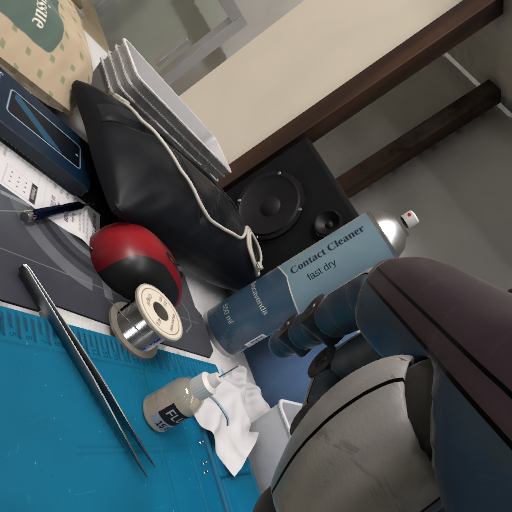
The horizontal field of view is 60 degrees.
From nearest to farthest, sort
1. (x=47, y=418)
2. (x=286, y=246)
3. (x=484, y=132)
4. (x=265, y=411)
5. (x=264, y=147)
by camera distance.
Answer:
1. (x=47, y=418)
2. (x=265, y=411)
3. (x=286, y=246)
4. (x=264, y=147)
5. (x=484, y=132)

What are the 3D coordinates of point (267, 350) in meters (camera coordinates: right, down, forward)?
(0.013, 0.110, 0.516)

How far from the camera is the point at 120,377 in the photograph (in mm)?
302

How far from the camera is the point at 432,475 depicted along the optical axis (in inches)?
2.68

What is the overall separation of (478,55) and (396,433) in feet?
2.885

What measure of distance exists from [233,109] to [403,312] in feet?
2.408

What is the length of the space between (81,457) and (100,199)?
0.827 feet

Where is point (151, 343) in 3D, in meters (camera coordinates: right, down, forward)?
(-0.078, 0.066, 0.333)

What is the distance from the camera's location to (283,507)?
3.17 inches

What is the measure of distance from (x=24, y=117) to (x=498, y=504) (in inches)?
15.38

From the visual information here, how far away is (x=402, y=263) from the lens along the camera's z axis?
0.106 meters

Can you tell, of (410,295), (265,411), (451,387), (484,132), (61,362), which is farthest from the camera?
(484,132)

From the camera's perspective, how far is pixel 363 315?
10.3cm

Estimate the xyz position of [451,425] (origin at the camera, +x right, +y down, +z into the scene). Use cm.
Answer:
(2.7, 2.3, 6.1)

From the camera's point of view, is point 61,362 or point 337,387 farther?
point 61,362

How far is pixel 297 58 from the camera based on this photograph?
2.443ft

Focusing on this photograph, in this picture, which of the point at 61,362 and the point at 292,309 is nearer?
the point at 61,362

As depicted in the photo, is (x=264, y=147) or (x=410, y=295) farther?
(x=264, y=147)

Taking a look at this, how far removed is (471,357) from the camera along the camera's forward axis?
6.5cm

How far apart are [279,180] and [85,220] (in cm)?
34.1

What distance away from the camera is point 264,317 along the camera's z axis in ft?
1.492

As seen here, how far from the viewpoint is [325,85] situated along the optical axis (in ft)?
2.288

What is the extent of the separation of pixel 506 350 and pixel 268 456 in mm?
366
